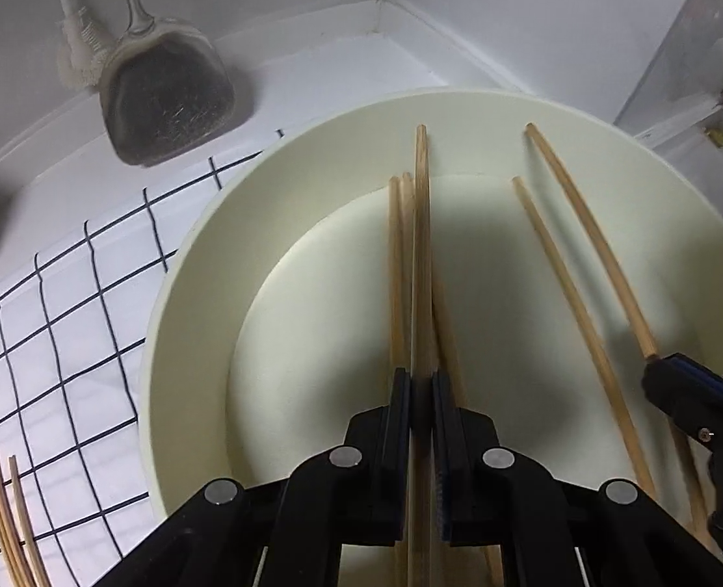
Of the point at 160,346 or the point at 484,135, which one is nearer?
the point at 160,346

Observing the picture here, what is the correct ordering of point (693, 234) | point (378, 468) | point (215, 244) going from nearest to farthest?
point (378, 468) → point (215, 244) → point (693, 234)

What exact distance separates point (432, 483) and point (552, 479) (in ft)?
0.18

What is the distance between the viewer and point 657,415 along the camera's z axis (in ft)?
0.53

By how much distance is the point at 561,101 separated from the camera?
22.4cm

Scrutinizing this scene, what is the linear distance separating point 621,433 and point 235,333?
192 millimetres

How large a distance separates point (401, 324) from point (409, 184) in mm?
79

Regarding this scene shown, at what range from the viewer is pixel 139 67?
0.635 feet

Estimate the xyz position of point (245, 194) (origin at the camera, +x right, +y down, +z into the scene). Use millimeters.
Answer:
(-47, -39, 153)

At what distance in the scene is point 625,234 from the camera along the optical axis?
20.4 centimetres

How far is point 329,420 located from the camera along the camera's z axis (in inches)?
6.48

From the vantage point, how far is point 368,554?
0.14 meters

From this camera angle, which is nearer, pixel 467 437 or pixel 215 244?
pixel 467 437

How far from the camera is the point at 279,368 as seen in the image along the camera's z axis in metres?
0.17

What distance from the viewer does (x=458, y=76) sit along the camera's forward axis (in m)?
0.29

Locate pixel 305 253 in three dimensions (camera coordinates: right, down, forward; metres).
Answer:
(-0.028, -0.020, 0.198)

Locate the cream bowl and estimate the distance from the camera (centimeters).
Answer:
(186,262), 13.4 centimeters

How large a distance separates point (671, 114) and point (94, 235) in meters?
0.45
